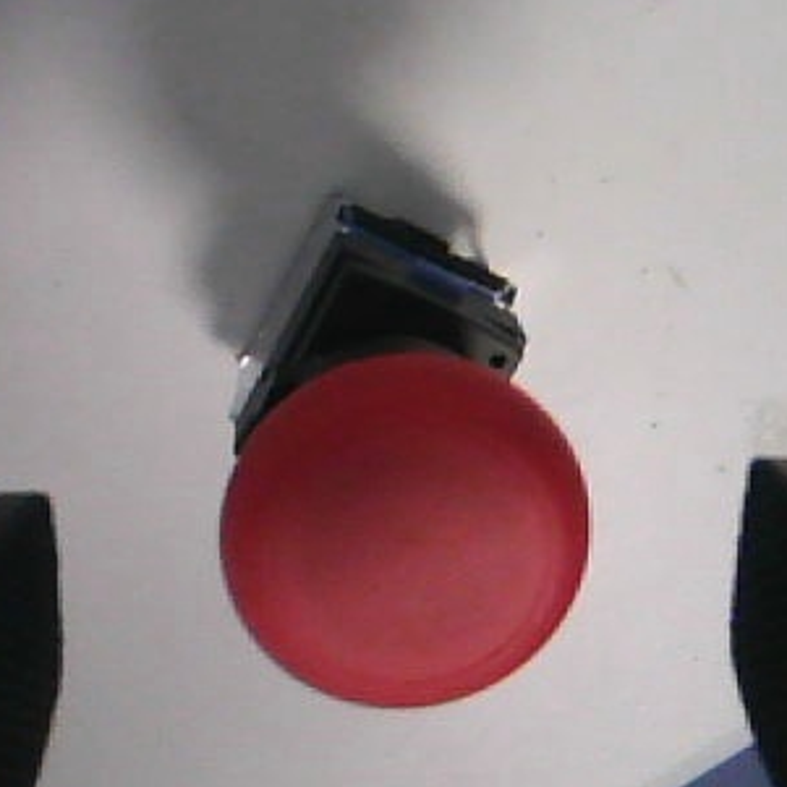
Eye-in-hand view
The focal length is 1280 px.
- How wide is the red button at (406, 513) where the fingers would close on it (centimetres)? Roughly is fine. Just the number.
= 4
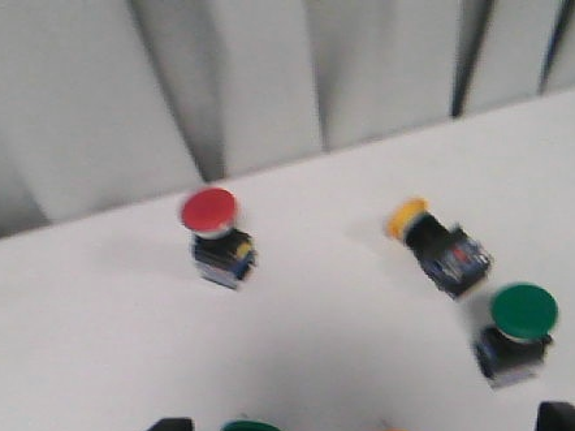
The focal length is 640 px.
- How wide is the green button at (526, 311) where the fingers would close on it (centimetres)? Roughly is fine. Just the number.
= 4
